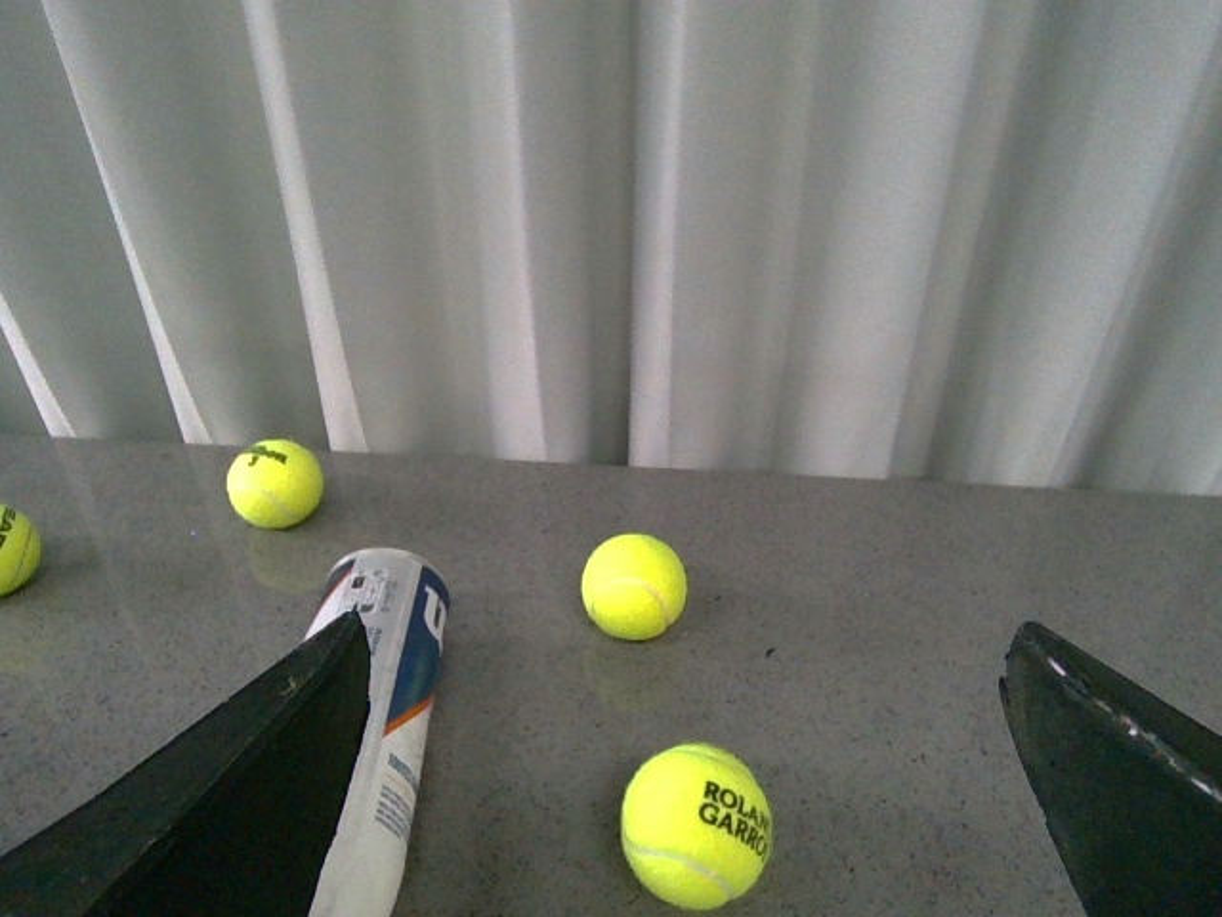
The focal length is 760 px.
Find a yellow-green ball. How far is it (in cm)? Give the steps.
Pixel: (694, 816)
Opposite edges: (628, 861), (763, 793)
Size in pixels = √((763 - 628)² + (861 - 793)²) = 151 px
Physical size ≈ 6.6 cm
Depth = focal length × physical size / size in pixels = 760 × 6.6 / 151 = 33.2 cm
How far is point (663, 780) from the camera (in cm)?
33.3
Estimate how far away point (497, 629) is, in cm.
50.5
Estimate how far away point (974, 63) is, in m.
0.514
